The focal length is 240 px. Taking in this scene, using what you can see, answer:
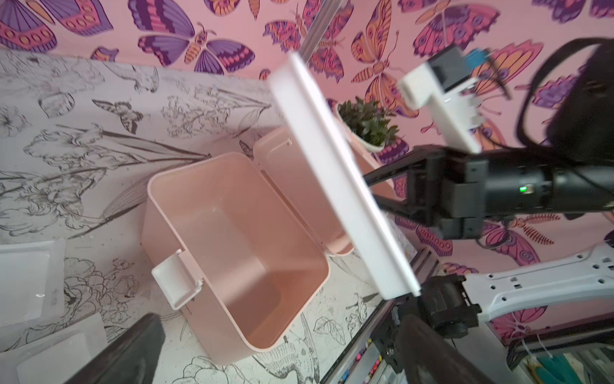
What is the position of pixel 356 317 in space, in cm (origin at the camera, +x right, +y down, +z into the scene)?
(9.2, 22.5, 47.7)

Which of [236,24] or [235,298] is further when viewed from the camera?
[236,24]

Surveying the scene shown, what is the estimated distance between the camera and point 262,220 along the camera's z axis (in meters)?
0.391

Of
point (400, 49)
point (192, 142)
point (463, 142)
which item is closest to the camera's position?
point (463, 142)

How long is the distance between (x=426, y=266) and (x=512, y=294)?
308 mm

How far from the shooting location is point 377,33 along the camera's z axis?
73.1 cm

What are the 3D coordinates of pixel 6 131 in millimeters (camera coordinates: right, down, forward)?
(-427, -81, 298)

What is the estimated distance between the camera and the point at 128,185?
35.9 cm

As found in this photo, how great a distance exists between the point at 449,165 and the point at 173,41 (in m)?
0.654

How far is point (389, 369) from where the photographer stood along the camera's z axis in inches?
17.75

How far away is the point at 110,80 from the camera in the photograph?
45.1 centimetres

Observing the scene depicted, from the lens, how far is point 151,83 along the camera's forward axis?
508 millimetres

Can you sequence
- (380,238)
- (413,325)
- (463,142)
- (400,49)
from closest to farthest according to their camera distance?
(413,325)
(380,238)
(463,142)
(400,49)

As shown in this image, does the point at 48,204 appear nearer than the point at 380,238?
No

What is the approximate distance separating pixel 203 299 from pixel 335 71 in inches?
31.13

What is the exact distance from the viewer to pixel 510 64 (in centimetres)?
58.3

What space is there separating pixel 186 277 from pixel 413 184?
24.0 centimetres

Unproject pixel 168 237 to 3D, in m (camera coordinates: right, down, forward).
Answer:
(-0.153, 0.046, 0.251)

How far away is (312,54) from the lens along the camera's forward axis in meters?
0.873

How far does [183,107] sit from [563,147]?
59.1 centimetres

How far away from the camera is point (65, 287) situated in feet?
0.835

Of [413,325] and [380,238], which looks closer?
[413,325]

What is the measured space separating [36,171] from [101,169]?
7.3cm
